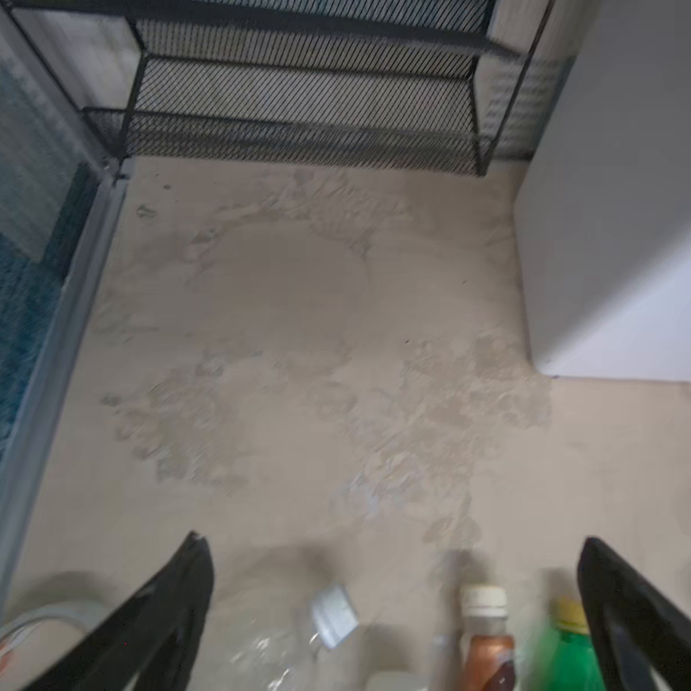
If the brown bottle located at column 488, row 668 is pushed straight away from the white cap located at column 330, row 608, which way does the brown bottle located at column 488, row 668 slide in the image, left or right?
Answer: right
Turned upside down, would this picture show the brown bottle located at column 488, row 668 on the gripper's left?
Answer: yes
